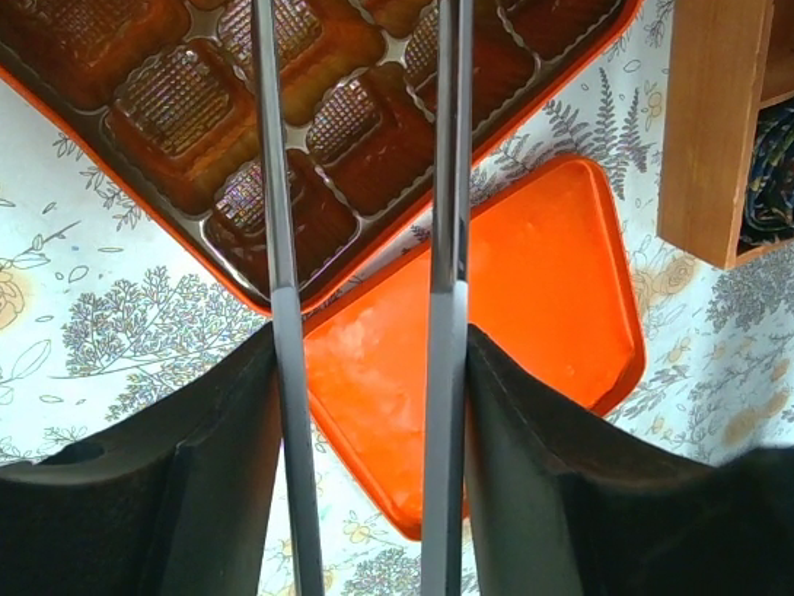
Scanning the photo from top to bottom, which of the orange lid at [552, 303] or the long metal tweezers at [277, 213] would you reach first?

the long metal tweezers

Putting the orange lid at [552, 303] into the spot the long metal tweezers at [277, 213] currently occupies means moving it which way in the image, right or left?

left

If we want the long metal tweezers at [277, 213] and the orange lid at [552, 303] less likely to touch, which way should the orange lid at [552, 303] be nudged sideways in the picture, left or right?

right

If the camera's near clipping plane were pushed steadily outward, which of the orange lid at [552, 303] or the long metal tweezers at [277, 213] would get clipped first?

the long metal tweezers

